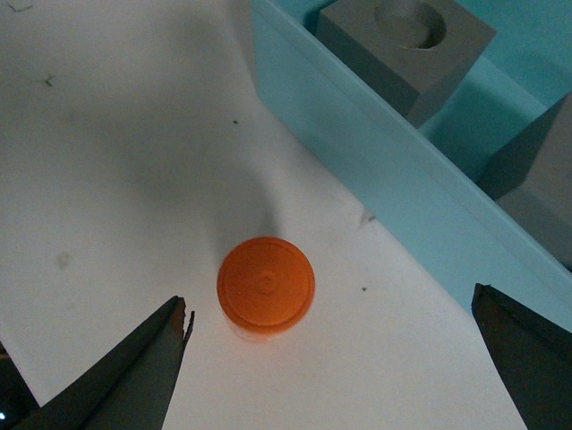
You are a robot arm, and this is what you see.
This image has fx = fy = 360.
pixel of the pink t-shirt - not visible
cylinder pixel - <266, 287>
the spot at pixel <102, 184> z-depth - 26 cm
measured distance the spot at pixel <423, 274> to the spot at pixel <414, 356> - 6 cm
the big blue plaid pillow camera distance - no big blue plaid pillow in view
